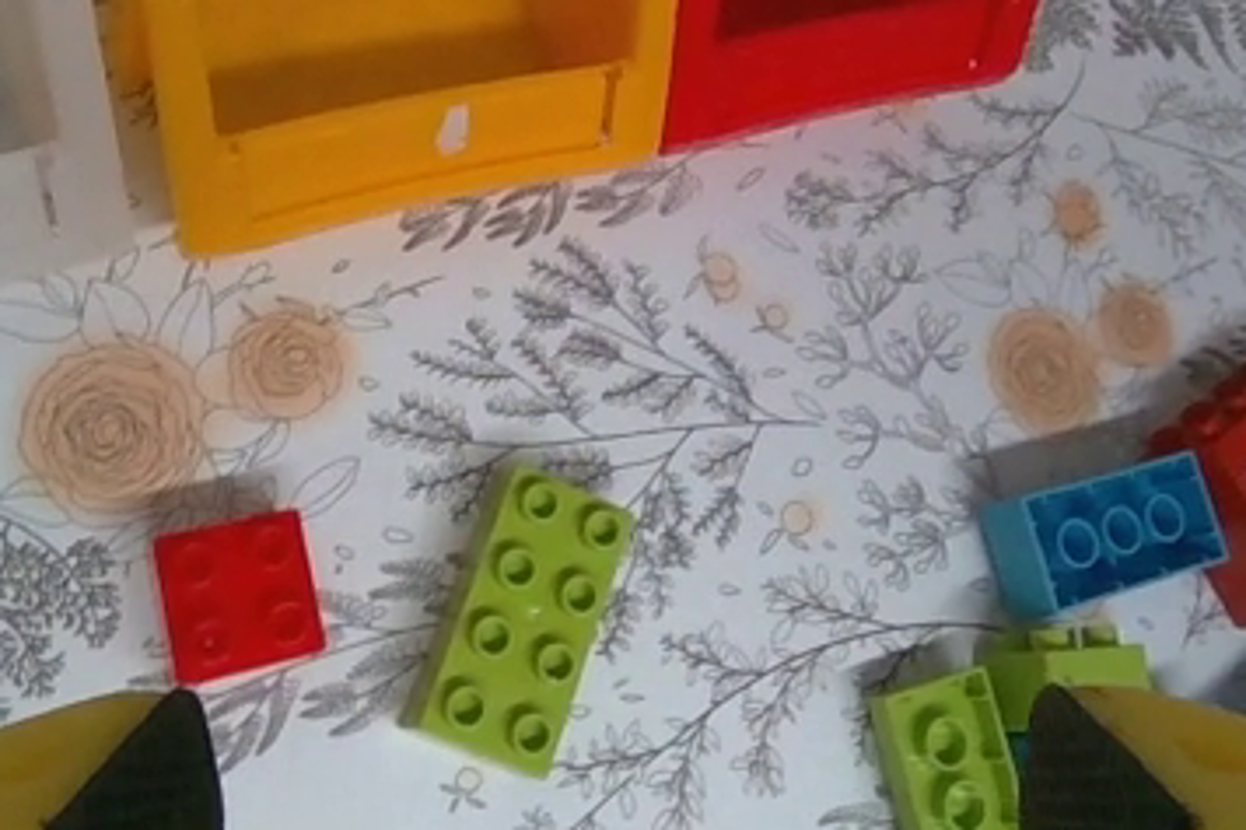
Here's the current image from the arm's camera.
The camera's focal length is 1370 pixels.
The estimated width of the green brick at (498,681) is 0.03 m.
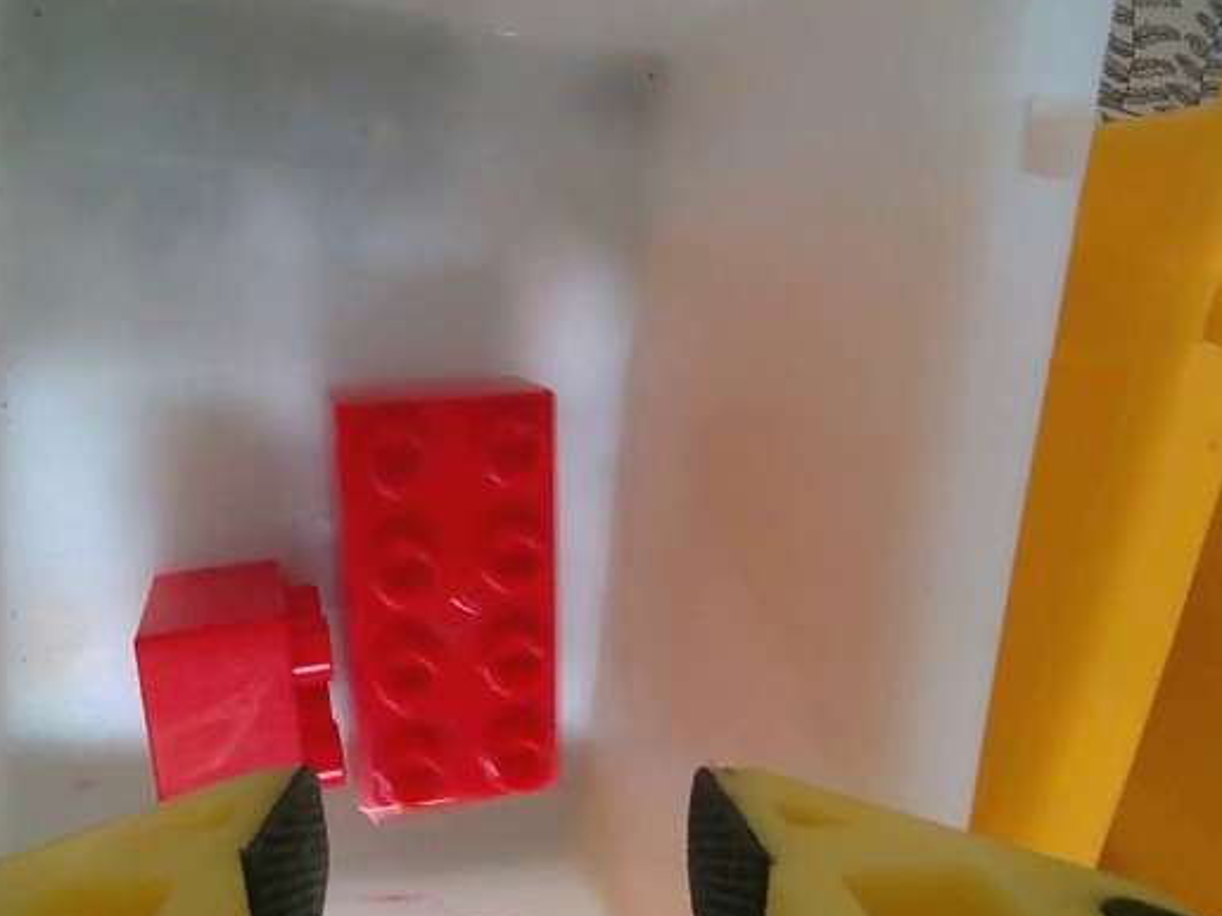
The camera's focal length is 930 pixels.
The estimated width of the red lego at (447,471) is 0.03 m.
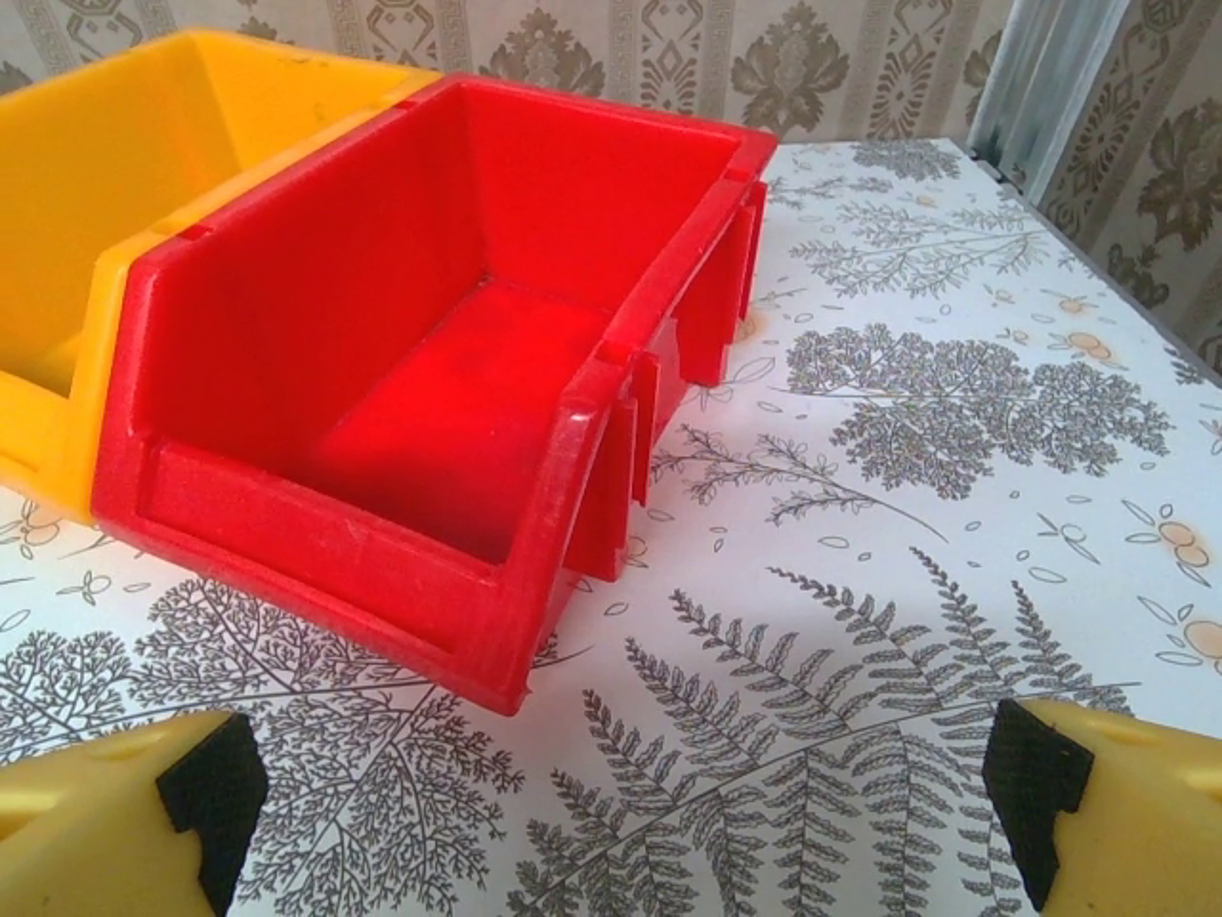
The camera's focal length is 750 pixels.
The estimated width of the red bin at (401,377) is 0.13 m.
